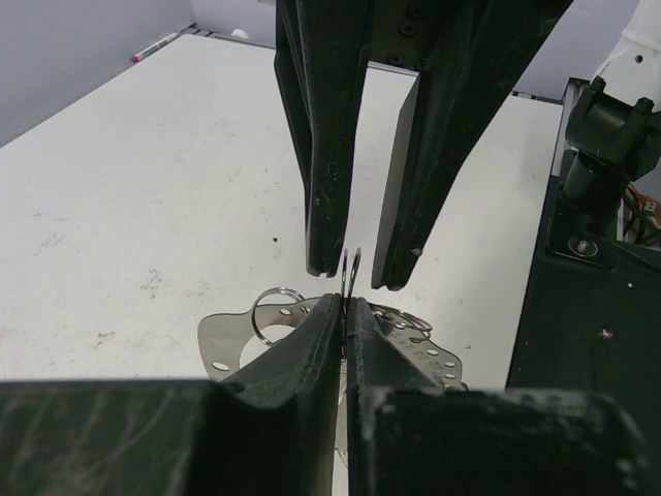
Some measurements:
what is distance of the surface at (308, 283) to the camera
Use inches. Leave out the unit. 17.8
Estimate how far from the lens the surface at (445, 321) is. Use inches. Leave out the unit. 16.3
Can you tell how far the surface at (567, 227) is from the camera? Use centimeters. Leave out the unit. 48.0
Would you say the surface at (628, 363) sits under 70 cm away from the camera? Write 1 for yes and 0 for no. 1
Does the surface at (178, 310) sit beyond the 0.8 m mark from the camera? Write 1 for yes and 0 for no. 0
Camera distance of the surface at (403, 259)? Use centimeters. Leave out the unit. 12.4
